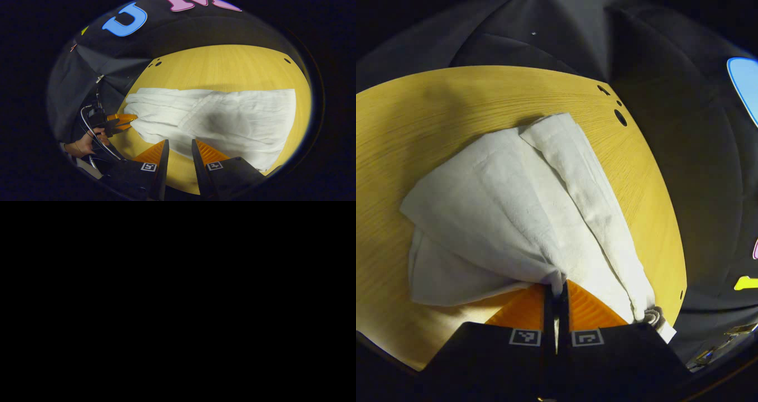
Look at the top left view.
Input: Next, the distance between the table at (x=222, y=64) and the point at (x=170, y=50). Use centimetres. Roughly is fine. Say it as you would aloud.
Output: Fifty centimetres
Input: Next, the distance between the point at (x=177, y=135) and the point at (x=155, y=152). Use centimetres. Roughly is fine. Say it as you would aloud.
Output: Thirteen centimetres
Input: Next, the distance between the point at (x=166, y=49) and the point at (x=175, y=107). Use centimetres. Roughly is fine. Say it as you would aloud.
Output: Sixty-one centimetres
